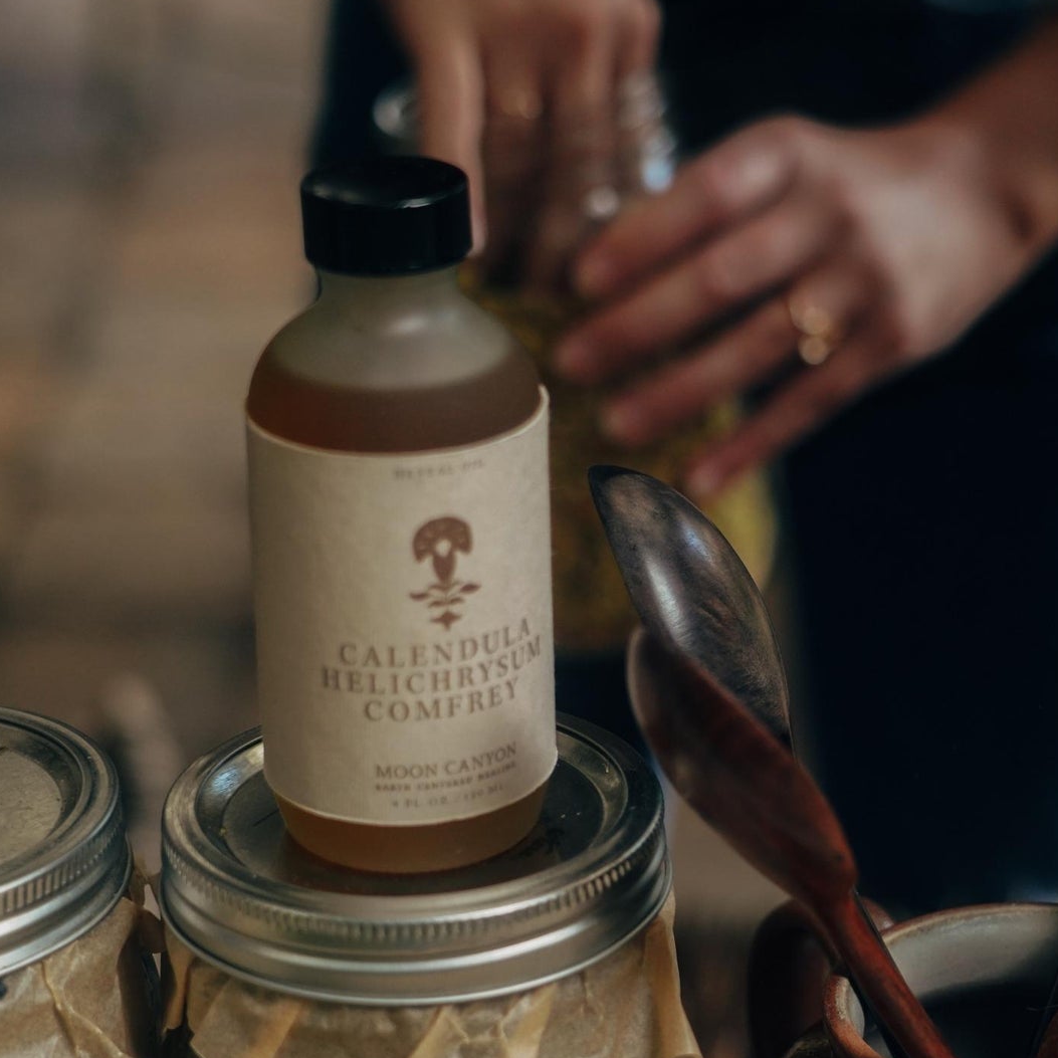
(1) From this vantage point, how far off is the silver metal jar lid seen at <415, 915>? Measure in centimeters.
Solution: 47.9 cm or so.
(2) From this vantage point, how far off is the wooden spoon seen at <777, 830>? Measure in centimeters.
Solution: 45.0 cm or so.
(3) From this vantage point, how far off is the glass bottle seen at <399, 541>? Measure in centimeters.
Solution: 47.0 cm or so.
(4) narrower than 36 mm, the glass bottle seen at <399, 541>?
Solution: Nope
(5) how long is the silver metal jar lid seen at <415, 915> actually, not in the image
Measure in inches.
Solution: Estimated 3.4 in.
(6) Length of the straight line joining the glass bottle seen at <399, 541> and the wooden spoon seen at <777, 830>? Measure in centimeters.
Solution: roughly 8.0 cm
